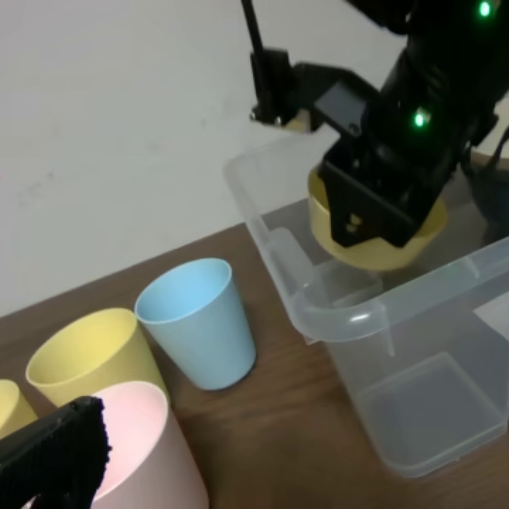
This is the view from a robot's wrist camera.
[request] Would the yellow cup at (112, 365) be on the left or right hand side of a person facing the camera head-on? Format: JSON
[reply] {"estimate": "right"}
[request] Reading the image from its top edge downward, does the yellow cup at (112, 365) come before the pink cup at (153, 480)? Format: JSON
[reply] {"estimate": "yes"}
